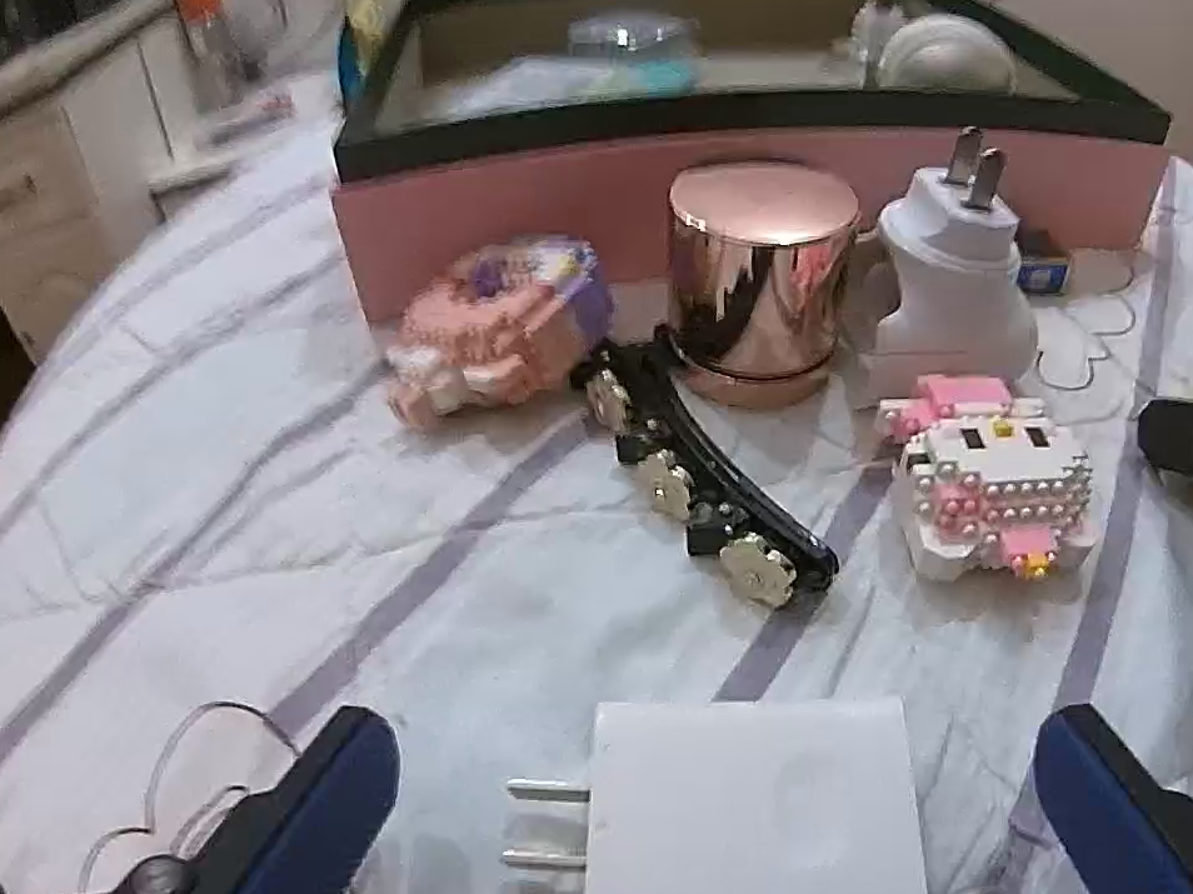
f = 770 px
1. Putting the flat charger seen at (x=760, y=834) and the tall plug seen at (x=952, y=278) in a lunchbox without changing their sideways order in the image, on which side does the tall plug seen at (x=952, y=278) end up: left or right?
Right.
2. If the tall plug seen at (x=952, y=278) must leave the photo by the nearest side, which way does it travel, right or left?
Right.
